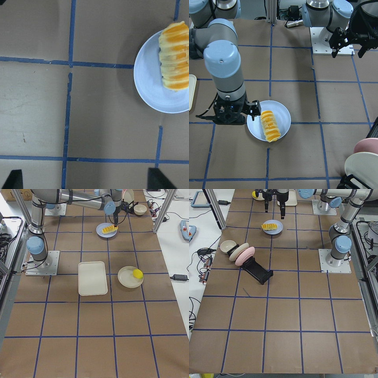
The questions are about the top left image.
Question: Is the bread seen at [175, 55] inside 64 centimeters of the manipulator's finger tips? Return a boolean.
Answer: True

